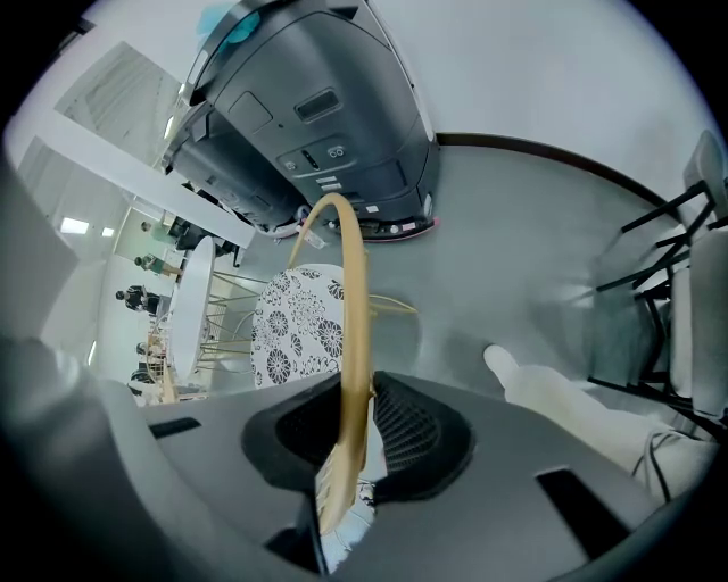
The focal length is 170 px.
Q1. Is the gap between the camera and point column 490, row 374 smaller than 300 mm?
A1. No.

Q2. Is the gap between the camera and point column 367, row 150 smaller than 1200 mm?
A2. Yes.

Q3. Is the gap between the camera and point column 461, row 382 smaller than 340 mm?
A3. No.

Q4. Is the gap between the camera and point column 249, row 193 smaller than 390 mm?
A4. No.

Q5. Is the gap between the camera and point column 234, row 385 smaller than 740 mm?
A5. No.

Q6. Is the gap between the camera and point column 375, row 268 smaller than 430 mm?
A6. No.

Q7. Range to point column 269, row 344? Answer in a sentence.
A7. The camera sees point column 269, row 344 at a depth of 466 mm.

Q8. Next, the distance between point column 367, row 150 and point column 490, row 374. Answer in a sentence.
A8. Taking depth into account, point column 367, row 150 and point column 490, row 374 are 1008 mm apart.

